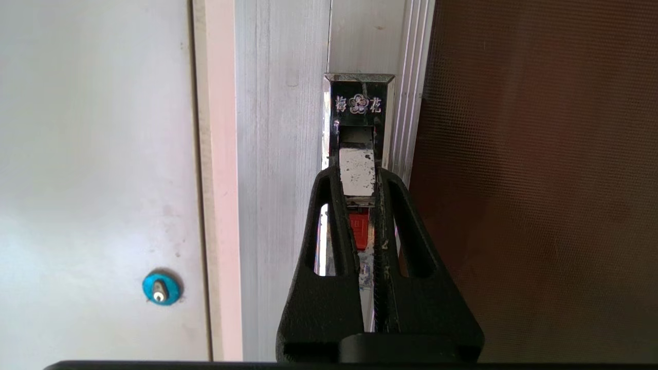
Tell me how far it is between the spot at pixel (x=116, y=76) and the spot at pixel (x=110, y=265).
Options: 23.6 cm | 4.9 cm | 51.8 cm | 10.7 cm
23.6 cm

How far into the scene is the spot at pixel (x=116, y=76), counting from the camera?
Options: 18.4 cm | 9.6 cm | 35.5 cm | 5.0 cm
35.5 cm

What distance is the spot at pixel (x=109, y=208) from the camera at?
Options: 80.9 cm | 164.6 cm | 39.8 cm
39.8 cm

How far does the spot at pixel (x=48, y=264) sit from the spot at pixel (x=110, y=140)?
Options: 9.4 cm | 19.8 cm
19.8 cm

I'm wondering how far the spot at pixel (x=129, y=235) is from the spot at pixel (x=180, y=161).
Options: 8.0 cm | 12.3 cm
12.3 cm

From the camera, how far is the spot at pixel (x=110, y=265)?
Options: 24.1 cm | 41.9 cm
41.9 cm

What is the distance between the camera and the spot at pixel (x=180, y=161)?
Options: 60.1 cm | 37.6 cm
37.6 cm

